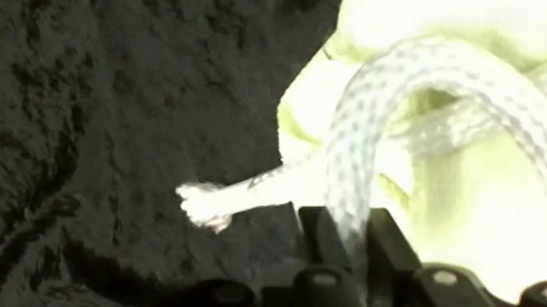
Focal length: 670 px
real distance the spot at (320, 301) to the spot at (544, 231) = 0.085 m
the spot at (286, 235) depth = 0.271 m
measured distance the spot at (14, 77) to the spot at (401, 179) = 0.217 m
3D distance between the spot at (286, 235) and the spot at (380, 59) = 0.122 m
camera range to the spot at (94, 210) = 0.326 m
sensor-to-spot at (380, 59) distance = 0.165 m
depth at the spot at (544, 231) = 0.178 m
the spot at (320, 301) range from camera = 0.120 m
